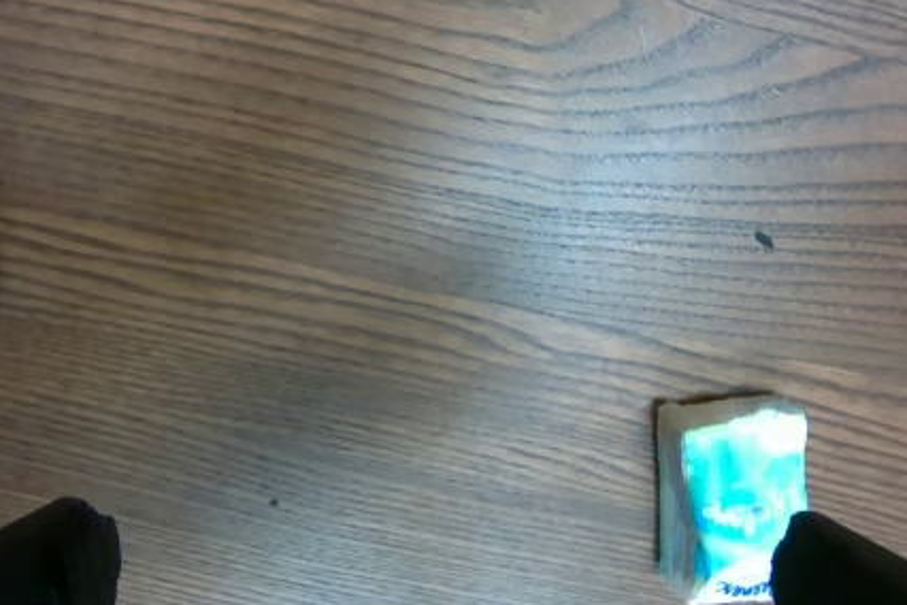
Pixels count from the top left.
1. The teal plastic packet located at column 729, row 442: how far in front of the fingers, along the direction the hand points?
Roughly 13.1 centimeters ahead of the tips.
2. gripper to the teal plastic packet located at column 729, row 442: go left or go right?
Right, I think.
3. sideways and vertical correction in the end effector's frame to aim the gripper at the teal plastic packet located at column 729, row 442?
Go 10.5 centimeters right and 8.4 centimeters down.
